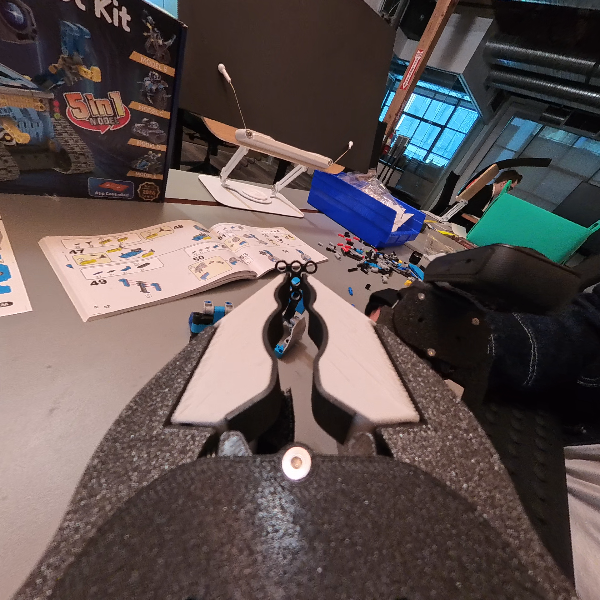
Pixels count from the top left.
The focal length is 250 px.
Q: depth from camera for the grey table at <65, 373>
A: 6.7in
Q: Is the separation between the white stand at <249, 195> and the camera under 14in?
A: no
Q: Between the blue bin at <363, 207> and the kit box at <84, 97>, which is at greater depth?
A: the blue bin
